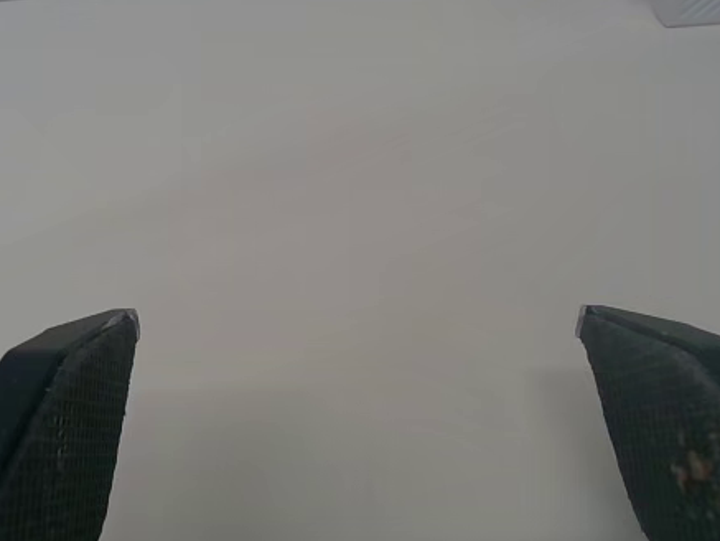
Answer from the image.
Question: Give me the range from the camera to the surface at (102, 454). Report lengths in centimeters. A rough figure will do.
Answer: Estimated at 8 cm.

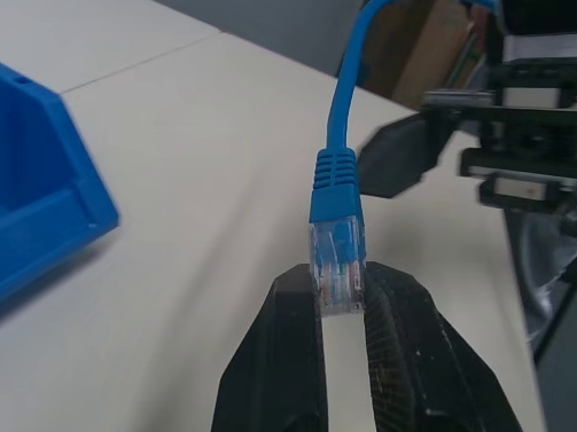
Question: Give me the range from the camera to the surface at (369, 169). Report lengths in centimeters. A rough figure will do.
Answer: Estimated at 16 cm.

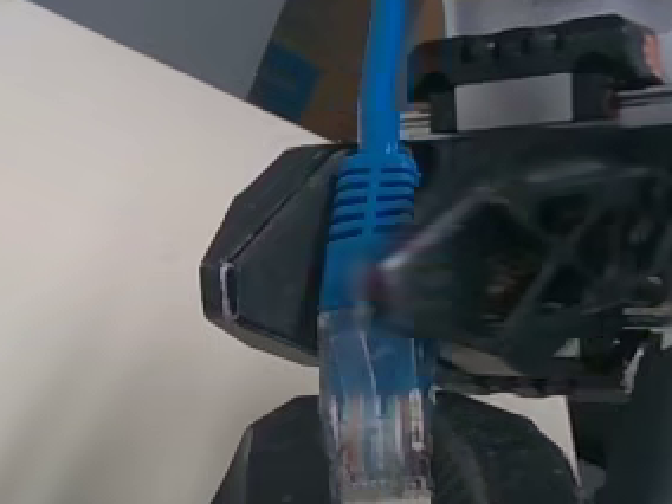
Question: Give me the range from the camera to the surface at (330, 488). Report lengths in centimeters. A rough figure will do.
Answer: Estimated at 8 cm.

